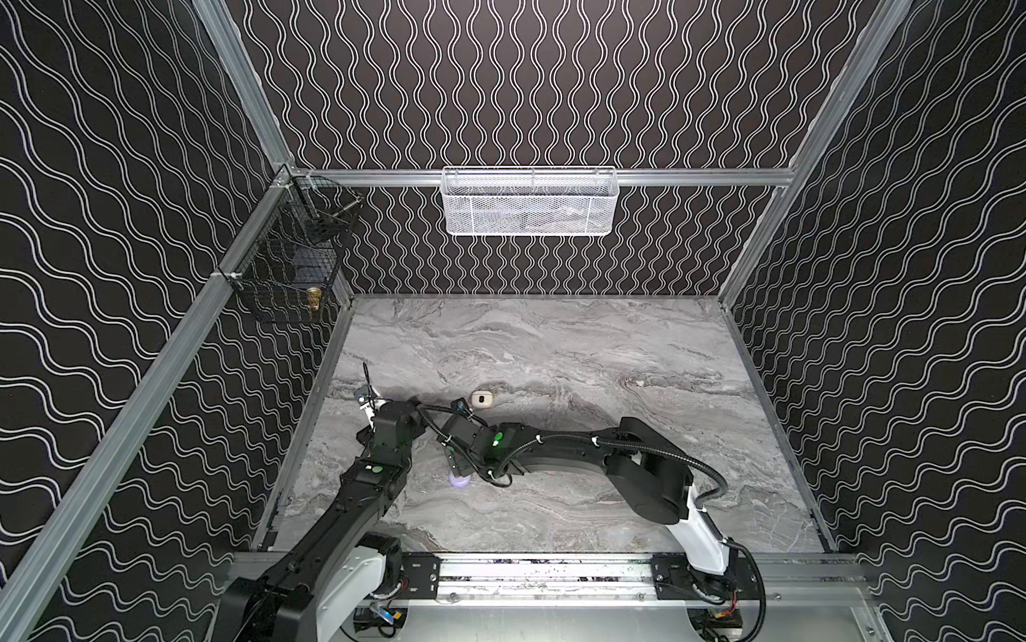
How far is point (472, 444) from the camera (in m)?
0.691
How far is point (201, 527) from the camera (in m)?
0.706
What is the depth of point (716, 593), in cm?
65.6
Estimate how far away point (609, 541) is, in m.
0.806
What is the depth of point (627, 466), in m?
0.510
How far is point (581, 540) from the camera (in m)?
0.808
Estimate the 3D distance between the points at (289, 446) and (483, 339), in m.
0.554
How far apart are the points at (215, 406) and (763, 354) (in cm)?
127.8
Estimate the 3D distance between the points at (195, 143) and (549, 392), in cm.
85.5
